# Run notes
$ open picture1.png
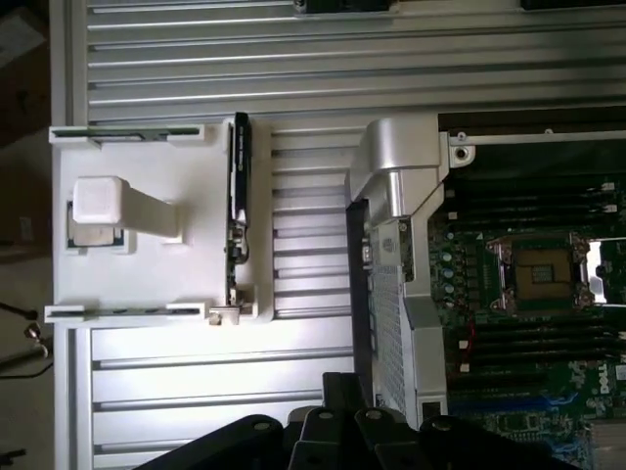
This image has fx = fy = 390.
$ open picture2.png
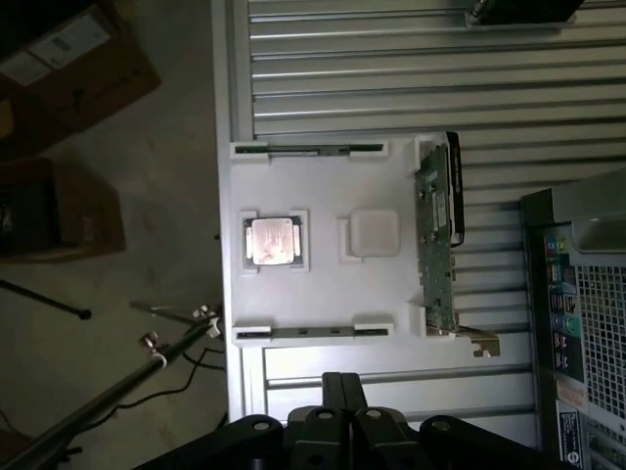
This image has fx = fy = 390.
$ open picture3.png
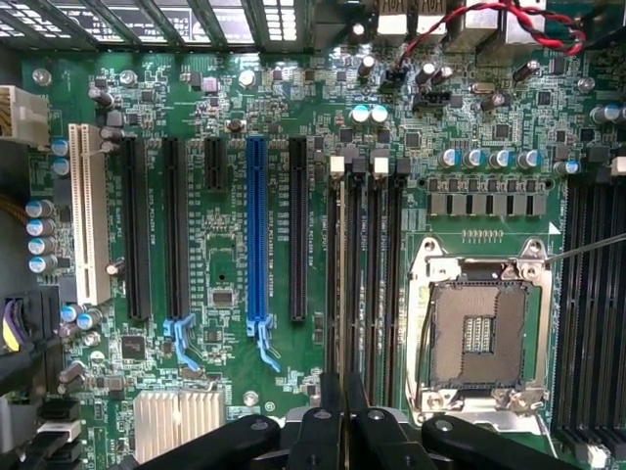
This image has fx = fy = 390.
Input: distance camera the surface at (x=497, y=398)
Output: 20.8 centimetres
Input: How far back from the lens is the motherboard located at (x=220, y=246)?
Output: 20.0 centimetres
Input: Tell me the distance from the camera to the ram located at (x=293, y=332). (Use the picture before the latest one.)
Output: 35.5 centimetres
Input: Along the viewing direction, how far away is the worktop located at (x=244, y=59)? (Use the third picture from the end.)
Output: 39.3 centimetres
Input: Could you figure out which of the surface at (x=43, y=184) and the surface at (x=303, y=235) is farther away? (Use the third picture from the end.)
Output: The surface at (x=43, y=184)
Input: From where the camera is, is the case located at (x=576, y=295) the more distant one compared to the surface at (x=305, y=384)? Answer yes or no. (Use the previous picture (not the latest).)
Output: No
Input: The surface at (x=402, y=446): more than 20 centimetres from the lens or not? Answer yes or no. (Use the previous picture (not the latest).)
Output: No
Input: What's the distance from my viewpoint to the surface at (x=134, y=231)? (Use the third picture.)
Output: 19.3 centimetres
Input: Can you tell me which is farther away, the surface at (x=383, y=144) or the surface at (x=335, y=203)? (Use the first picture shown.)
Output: The surface at (x=335, y=203)
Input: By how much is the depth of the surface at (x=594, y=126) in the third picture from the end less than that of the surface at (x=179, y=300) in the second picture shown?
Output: 98.8 centimetres
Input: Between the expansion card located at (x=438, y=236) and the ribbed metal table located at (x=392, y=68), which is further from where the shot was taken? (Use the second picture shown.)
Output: The ribbed metal table
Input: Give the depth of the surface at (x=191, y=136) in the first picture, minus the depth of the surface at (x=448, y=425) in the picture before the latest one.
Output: 25.8 centimetres
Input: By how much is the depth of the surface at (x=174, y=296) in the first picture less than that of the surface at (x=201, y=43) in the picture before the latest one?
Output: 88.0 centimetres
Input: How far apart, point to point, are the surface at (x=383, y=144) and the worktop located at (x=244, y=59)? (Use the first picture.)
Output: 24.6 centimetres
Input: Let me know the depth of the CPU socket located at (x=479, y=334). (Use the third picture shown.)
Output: 20.6 centimetres
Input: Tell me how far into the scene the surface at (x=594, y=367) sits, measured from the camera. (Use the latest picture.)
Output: 20.8 centimetres
